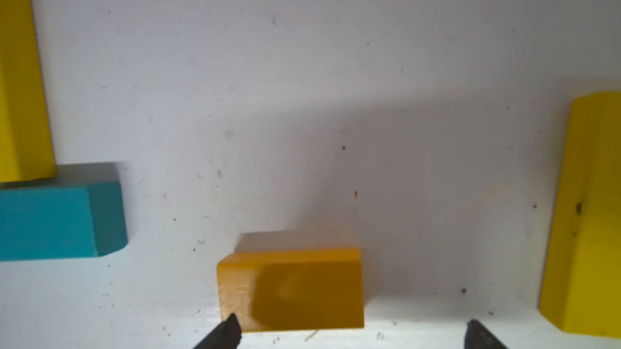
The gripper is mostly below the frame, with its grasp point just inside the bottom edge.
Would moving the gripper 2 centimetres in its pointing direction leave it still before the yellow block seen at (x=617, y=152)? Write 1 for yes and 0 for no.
1
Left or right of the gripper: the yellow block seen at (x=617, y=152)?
right
